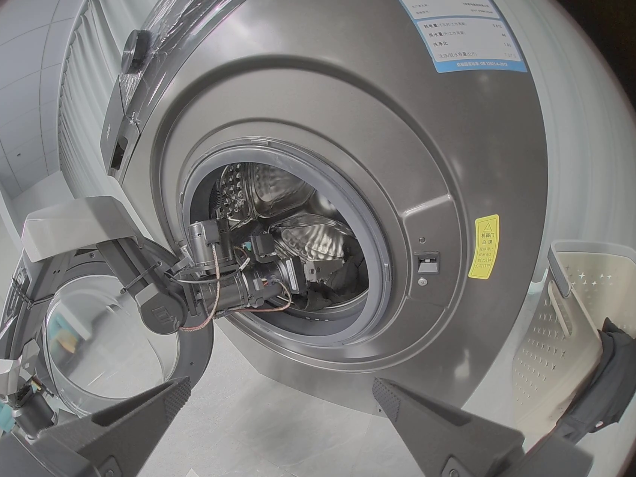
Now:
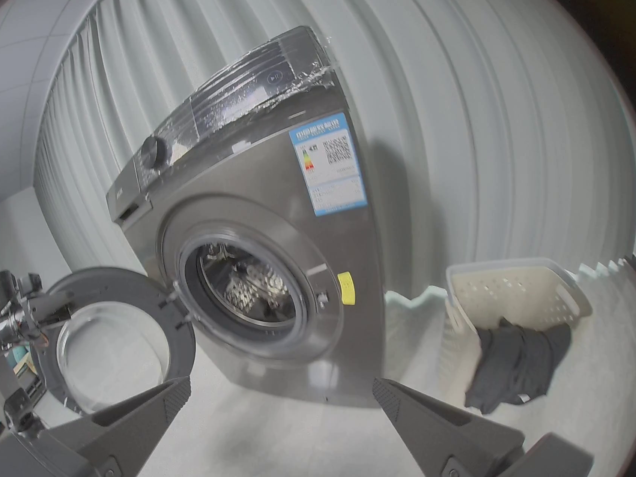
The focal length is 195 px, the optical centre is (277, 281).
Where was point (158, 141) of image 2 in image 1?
[140, 35]
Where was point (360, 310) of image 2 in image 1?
[491, 294]
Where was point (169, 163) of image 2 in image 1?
[155, 51]
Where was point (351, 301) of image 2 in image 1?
[485, 274]
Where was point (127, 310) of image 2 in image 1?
[117, 283]
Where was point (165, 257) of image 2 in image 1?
[166, 210]
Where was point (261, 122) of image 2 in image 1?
out of view
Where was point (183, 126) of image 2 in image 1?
out of view
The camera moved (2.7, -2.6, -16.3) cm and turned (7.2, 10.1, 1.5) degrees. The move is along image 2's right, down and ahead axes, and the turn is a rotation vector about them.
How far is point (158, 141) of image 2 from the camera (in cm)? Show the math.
In image 1: (140, 35)
Lens distortion: too large to triangulate
Depth by eye ~ 24.8 cm
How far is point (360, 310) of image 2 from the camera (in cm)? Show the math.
In image 1: (491, 294)
Lens distortion: too large to triangulate
Depth by eye ~ 30.8 cm
